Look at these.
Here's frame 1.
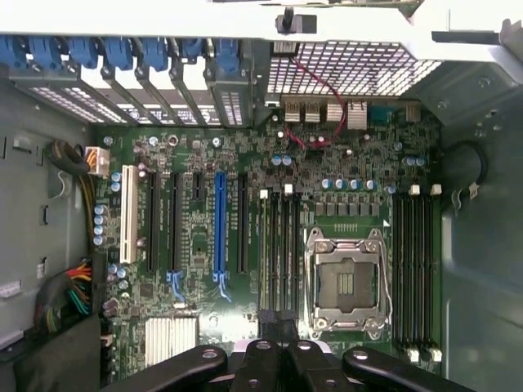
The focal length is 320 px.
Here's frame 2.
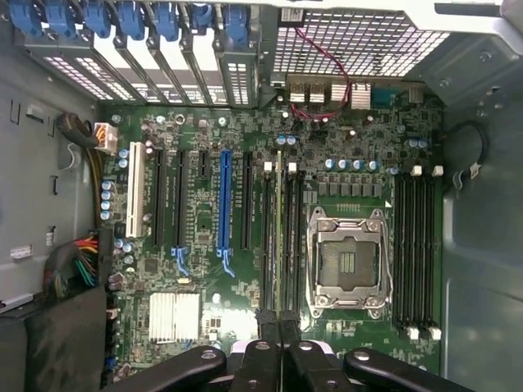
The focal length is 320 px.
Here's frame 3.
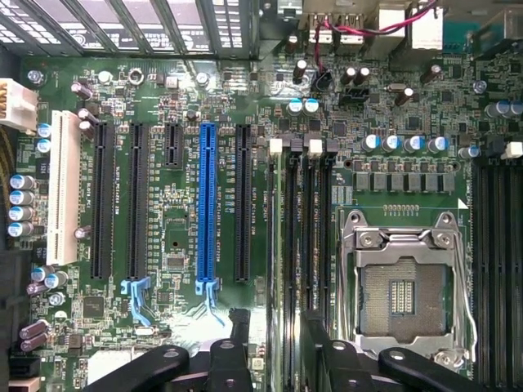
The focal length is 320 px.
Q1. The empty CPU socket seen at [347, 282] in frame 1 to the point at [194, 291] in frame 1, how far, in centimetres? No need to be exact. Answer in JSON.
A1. {"value_cm": 14}

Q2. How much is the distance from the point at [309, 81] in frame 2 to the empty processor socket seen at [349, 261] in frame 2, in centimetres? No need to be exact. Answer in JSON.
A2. {"value_cm": 17}

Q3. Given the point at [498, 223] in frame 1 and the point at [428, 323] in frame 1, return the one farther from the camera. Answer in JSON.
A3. {"value": "point at [428, 323] in frame 1"}

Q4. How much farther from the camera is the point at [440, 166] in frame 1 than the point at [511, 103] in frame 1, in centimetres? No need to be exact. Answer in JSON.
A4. {"value_cm": 11}

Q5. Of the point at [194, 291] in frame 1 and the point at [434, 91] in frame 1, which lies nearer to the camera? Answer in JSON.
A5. {"value": "point at [434, 91] in frame 1"}

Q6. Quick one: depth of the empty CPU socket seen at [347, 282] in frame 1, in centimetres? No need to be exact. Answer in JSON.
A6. {"value_cm": 30}

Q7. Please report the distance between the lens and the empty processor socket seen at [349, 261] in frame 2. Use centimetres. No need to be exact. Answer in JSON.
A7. {"value_cm": 30}

